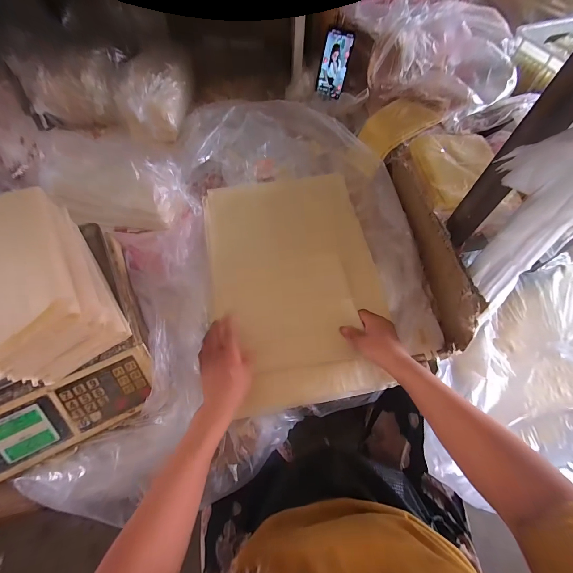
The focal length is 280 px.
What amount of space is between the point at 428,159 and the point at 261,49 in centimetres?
76.6

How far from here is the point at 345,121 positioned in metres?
0.753

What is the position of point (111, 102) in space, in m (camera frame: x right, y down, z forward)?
(-0.438, -0.463, 0.699)

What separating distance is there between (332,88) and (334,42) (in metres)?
0.094

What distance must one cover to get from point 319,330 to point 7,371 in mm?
531

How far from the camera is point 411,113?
66.3 cm

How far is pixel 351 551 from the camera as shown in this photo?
0.280m

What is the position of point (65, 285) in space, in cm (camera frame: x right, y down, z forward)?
(-25.7, -0.1, 32.5)

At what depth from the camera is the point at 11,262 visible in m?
0.321

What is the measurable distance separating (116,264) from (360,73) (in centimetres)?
76.7

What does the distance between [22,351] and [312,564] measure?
14.86 inches

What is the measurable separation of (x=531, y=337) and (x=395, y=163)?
0.509 metres

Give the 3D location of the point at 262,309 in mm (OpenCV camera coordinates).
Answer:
(-59, 56, 676)

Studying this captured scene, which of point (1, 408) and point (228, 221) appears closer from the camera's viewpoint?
point (1, 408)

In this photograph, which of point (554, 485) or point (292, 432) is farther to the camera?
point (292, 432)

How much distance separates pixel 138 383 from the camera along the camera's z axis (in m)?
0.423

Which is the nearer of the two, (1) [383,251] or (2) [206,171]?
(1) [383,251]

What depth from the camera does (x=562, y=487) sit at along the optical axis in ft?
0.875

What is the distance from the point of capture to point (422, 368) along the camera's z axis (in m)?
0.396

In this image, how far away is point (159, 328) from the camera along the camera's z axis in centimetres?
43.6

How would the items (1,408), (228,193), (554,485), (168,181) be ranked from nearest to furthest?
(554,485) → (1,408) → (168,181) → (228,193)

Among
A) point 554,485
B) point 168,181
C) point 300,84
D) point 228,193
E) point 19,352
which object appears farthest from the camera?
point 300,84

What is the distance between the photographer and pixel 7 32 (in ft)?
2.368
